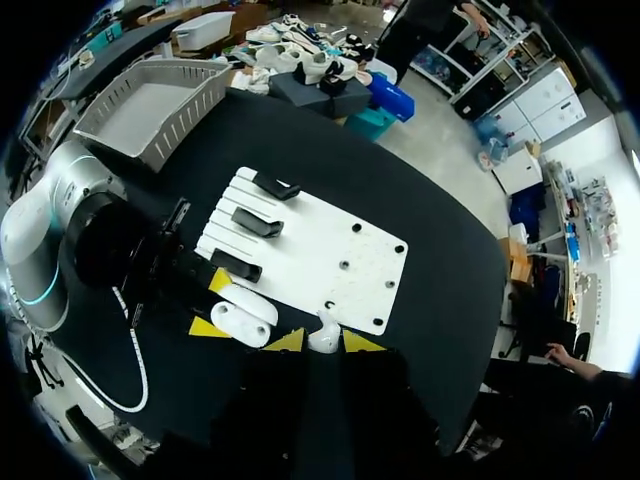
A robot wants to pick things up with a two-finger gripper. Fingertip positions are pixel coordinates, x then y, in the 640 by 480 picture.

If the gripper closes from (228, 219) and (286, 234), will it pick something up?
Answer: Yes

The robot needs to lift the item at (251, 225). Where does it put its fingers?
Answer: [[250, 241], [263, 213]]

